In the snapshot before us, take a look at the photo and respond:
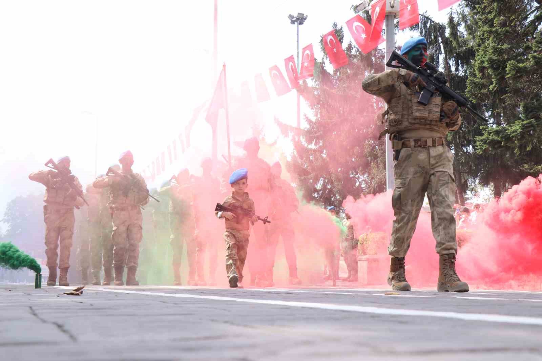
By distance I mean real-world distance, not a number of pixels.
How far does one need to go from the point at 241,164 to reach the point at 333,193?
15.8 meters

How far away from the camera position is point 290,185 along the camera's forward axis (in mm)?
12281

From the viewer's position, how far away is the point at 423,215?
12.0 meters

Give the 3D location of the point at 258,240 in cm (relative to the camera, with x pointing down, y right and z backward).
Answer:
(102, -22, -1138)

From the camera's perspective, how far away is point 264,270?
11.0 m

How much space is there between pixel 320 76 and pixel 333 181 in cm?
472

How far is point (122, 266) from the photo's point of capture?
1202cm

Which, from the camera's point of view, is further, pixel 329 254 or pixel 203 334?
pixel 329 254

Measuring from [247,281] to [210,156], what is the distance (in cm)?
912

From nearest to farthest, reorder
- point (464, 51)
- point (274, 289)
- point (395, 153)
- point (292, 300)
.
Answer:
point (292, 300) < point (395, 153) < point (274, 289) < point (464, 51)

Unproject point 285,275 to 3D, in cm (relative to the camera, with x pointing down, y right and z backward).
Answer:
(201, 30, -1408)

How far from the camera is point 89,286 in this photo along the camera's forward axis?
10367mm

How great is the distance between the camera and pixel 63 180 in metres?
12.2

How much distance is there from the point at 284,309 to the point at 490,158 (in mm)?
20130

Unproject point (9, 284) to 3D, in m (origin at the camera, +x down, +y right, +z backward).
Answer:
(1.98, -4.96, -12.70)

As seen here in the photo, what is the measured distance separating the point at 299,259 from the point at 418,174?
27.2 feet

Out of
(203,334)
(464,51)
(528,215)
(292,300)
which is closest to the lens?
(203,334)

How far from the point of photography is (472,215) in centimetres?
1229

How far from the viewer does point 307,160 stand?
93.1 ft

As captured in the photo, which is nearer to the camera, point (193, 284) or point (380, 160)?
point (193, 284)

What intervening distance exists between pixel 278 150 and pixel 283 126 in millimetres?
11738

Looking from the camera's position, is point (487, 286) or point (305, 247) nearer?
point (487, 286)

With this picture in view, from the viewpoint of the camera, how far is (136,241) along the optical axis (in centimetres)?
1198
